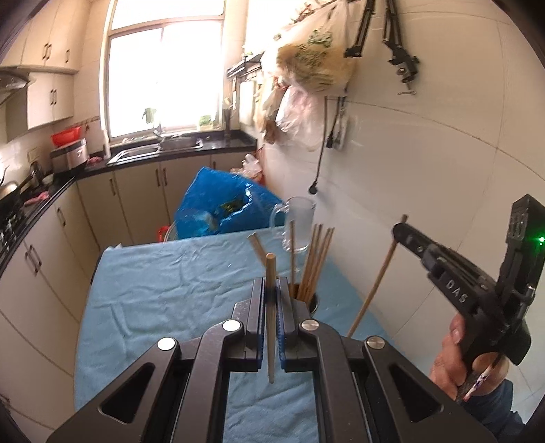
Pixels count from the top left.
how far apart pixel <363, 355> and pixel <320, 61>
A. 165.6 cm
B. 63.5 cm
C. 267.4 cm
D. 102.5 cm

B. 63.5 cm

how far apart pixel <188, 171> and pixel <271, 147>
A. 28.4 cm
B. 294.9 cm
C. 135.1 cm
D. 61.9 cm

D. 61.9 cm

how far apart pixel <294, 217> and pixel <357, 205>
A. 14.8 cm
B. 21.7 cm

B. 21.7 cm

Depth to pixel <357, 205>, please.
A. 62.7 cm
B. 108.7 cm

A. 62.7 cm

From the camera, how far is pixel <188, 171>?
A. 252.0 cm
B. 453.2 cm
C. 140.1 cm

C. 140.1 cm

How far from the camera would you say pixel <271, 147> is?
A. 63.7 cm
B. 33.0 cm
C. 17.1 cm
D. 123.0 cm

D. 123.0 cm

